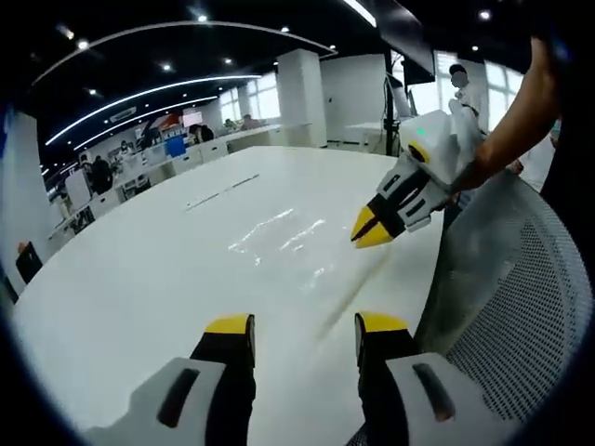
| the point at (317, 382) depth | 14.1 cm |
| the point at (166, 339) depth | 17.6 cm |
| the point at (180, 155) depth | 209.8 cm |
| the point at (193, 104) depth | 532.3 cm |
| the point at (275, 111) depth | 517.0 cm |
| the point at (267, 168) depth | 74.8 cm |
